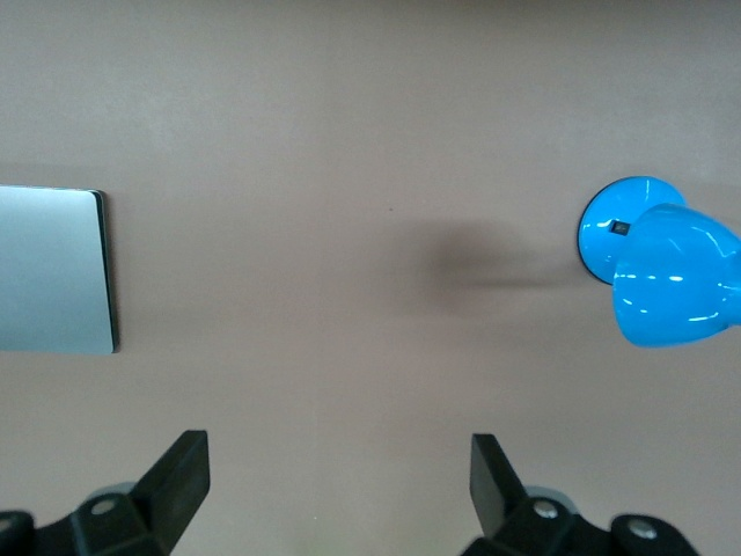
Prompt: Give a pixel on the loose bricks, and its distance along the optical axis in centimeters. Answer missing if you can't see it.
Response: missing

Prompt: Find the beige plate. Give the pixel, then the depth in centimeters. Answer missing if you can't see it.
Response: missing

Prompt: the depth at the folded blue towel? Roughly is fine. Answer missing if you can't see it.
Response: missing

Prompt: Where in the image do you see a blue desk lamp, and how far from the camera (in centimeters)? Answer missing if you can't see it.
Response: (654, 248), 34cm

